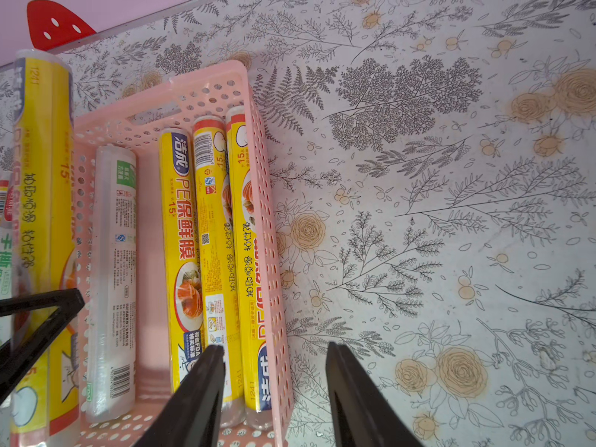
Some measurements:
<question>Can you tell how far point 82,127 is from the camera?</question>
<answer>Looks like 27.6 cm.</answer>
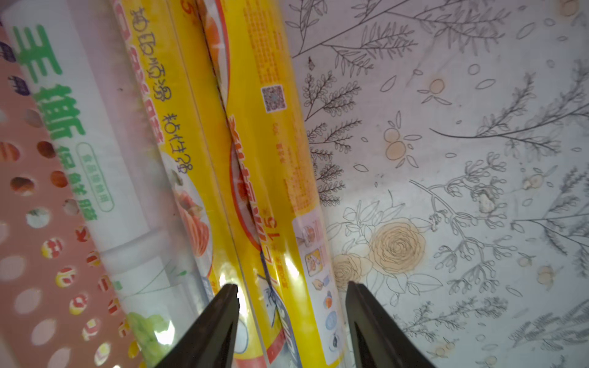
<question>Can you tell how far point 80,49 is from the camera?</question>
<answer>Looks like 9.1 cm.</answer>
